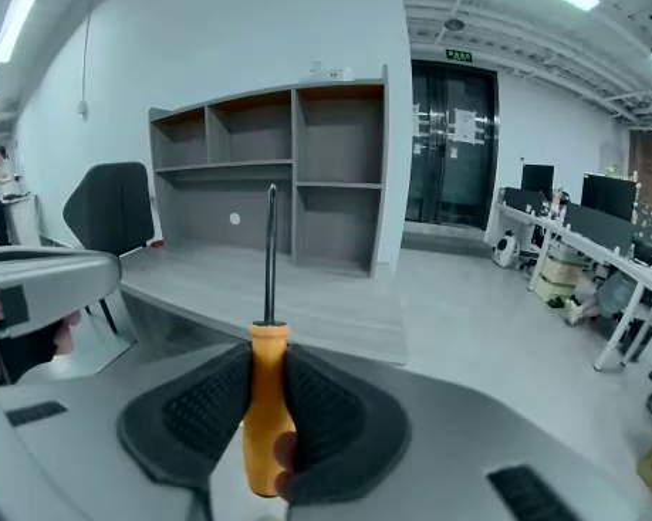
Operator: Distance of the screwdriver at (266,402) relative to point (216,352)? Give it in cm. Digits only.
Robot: 4.1
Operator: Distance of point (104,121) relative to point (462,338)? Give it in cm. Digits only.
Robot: 281.8
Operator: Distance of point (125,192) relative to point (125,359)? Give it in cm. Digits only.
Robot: 75.8
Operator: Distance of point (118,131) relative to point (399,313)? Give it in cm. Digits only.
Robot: 158.4
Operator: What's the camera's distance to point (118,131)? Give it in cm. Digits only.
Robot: 71.7
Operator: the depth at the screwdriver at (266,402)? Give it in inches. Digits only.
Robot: 4.0
